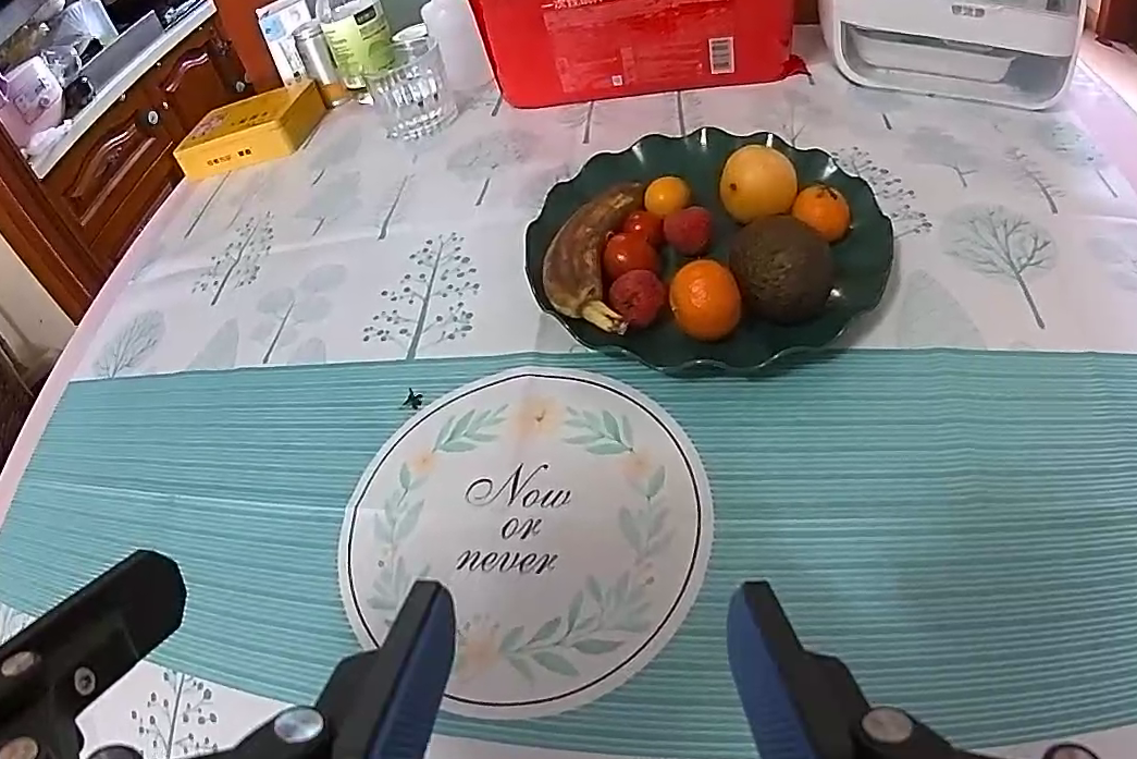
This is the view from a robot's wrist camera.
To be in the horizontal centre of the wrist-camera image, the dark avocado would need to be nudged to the left.
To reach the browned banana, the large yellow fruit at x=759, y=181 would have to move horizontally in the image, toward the left.
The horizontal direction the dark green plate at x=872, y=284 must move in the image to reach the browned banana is left.
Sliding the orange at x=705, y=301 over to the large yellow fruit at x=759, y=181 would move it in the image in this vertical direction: up.
